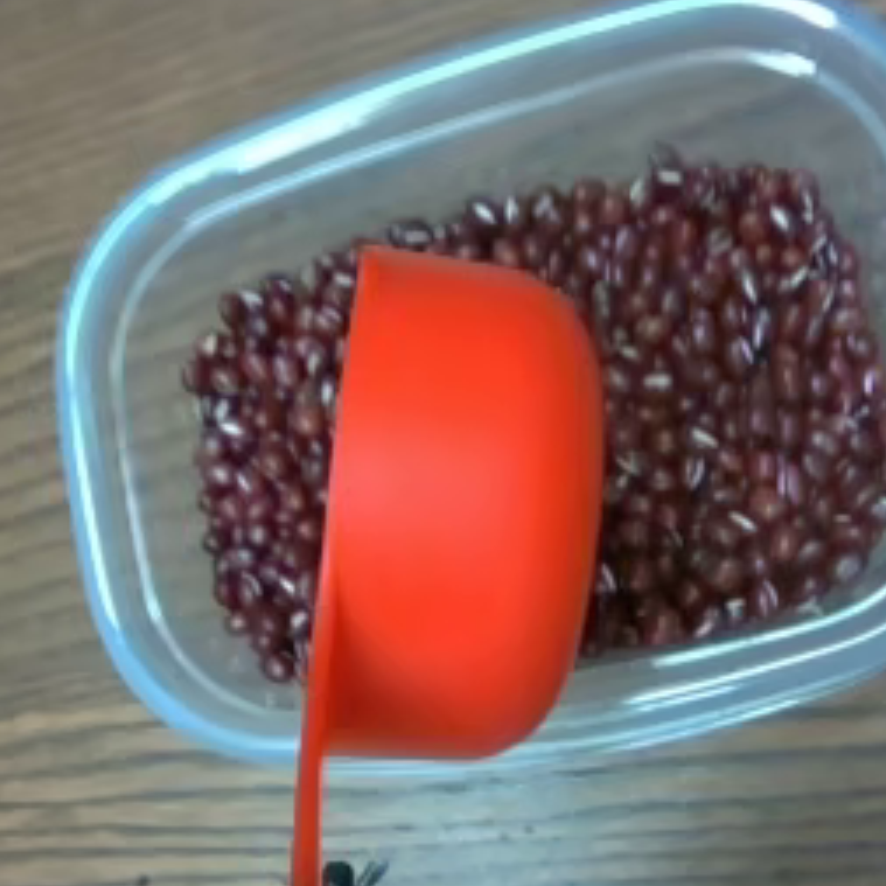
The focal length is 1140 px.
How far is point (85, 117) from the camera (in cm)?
30.2
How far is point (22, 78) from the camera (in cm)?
30.9
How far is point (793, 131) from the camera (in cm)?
19.9
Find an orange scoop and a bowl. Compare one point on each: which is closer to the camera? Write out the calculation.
Orange scoop: pixel (464, 481), depth ≈ 11.5 cm
Bowl: pixel (744, 71), depth ≈ 18.8 cm
Depths: 11.5 < 18.8
Closer: orange scoop
